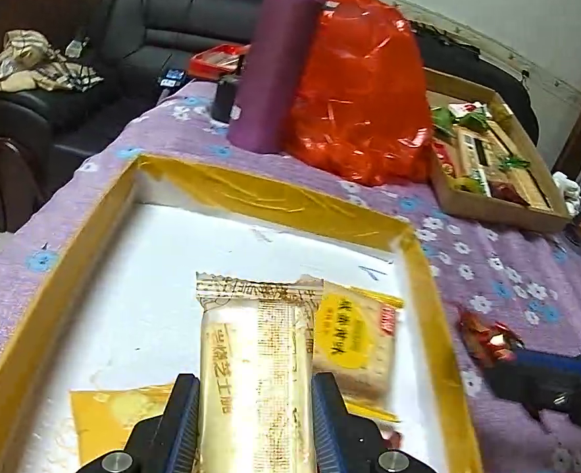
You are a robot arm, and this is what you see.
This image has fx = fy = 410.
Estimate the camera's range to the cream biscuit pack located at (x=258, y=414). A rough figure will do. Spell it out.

eleven centimetres

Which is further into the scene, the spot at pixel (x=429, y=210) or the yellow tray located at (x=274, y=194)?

the spot at pixel (x=429, y=210)

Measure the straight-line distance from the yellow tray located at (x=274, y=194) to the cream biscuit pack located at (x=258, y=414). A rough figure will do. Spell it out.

twenty-three centimetres

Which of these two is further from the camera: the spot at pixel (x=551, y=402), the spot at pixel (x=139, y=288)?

the spot at pixel (x=139, y=288)

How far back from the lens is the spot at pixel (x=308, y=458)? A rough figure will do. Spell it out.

ten centimetres

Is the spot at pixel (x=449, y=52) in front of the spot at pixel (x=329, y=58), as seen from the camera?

no

